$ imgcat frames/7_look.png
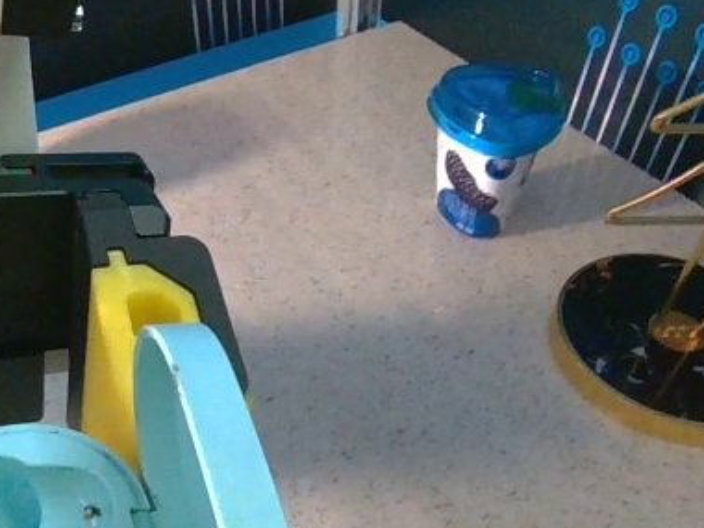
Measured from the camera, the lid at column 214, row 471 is 0.081 metres away.
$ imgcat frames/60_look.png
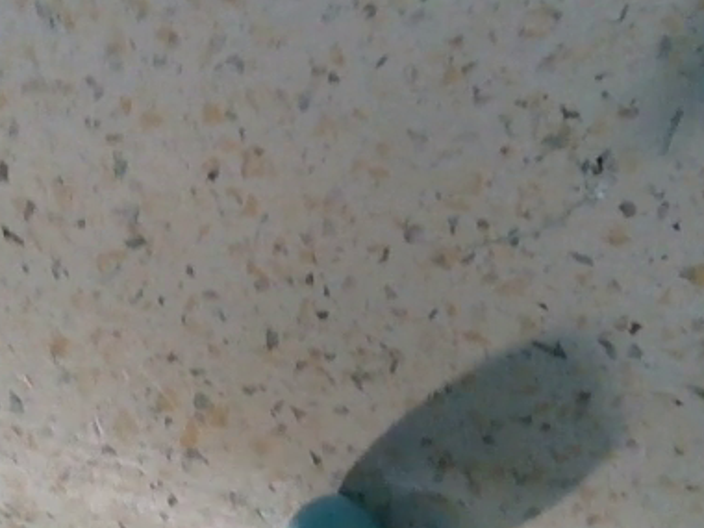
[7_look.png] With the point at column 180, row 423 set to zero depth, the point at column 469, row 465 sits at 0.331 metres.
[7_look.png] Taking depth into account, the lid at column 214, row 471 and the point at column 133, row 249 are 0.077 metres apart.
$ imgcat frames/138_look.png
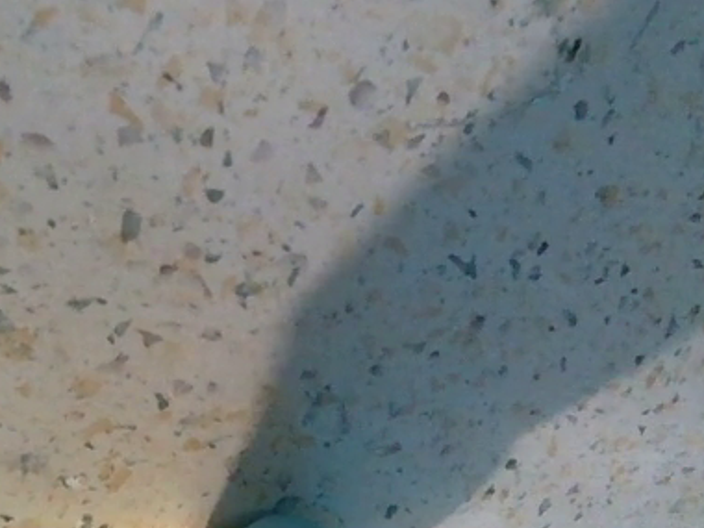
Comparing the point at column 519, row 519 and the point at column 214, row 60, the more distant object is the point at column 519, row 519.
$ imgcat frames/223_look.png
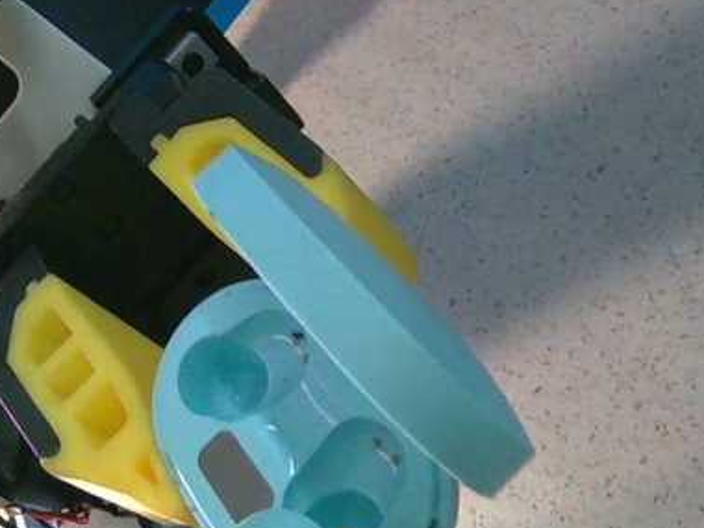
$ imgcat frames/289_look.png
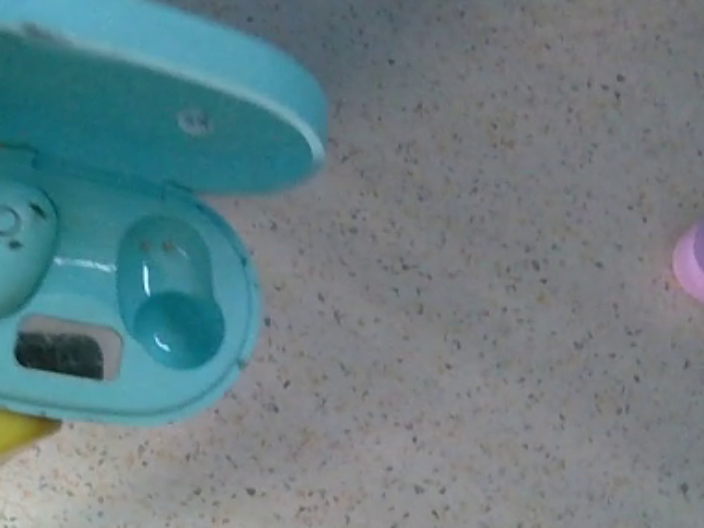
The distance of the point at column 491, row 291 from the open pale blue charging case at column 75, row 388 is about 0.253 metres.
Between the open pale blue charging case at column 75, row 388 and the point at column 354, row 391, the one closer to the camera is the open pale blue charging case at column 75, row 388.
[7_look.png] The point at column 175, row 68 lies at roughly 0.805 metres from the camera.
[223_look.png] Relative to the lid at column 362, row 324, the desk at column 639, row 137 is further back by 0.317 metres.
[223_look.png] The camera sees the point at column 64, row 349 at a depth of 0.139 metres.
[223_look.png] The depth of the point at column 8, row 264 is 0.158 metres.
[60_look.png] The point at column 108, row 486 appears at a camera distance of 0.118 metres.
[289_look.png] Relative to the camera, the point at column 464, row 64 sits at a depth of 0.369 metres.
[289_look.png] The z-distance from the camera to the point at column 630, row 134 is 0.362 metres.
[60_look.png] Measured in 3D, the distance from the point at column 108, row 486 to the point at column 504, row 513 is 0.066 metres.
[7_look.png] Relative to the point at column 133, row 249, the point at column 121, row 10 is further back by 0.598 metres.
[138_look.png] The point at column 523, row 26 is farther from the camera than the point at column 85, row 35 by 0.021 metres.
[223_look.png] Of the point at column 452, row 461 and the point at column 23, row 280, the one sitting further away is the point at column 23, row 280.
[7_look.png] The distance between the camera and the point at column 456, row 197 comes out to 0.576 metres.
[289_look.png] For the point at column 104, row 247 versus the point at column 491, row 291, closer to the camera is the point at column 104, row 247.
